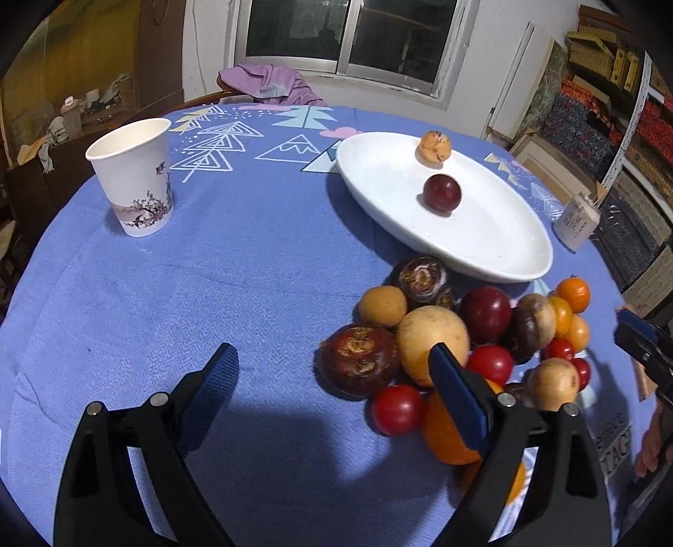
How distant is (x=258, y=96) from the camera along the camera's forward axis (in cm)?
78.5

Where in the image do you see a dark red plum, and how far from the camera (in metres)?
(442, 196), 0.234 metres

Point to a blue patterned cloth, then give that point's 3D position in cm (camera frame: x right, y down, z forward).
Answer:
(253, 274), at (-5.3, -0.2, 16.8)

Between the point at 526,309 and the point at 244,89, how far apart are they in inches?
42.36

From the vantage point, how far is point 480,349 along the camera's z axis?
13.7cm

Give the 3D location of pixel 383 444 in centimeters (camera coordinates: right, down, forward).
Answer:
(2.7, 8.7, 11.3)

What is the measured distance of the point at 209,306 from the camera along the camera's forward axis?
5.78 inches

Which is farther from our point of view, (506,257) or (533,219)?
(533,219)

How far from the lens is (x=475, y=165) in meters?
0.305

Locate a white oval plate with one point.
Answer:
(496, 269)

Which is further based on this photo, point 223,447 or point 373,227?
point 373,227

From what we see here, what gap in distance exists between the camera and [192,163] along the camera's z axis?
0.251 metres

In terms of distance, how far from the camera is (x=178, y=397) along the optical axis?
68 mm

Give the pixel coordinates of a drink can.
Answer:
[576,221]

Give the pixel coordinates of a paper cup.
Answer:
(135,177)

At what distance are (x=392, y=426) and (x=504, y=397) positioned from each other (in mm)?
58

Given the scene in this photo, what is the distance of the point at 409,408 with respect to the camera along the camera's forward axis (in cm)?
10.6

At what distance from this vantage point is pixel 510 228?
259 millimetres

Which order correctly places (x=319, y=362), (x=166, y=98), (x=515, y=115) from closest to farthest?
(x=319, y=362), (x=166, y=98), (x=515, y=115)

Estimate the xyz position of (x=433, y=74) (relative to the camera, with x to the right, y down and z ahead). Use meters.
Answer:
(0.558, -1.122, 1.019)

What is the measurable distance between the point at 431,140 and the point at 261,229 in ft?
0.779

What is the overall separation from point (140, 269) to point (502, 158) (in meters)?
0.679

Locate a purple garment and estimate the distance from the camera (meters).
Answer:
[269, 82], 0.753 meters
